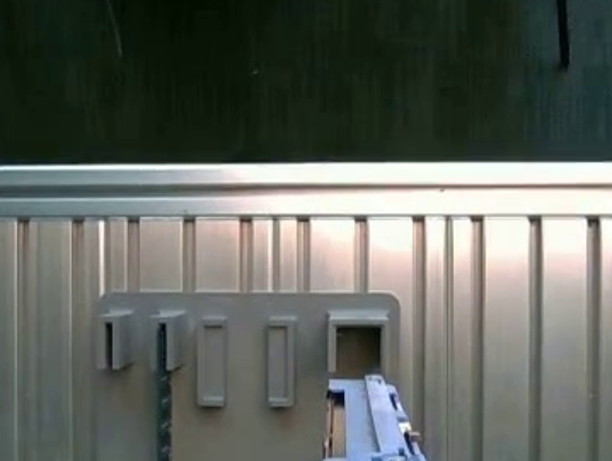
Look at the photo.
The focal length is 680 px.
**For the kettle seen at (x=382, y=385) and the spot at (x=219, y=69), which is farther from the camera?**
Not in view.

**Can you estimate how far the spot at (x=101, y=173) is from the spot at (x=570, y=144)?**
~0.980 m.

**I want to know how far the plate seen at (x=239, y=352) is from the camera.**
~0.455 m.

**Estimate depth: the spot at (x=287, y=268).**
~0.463 m.

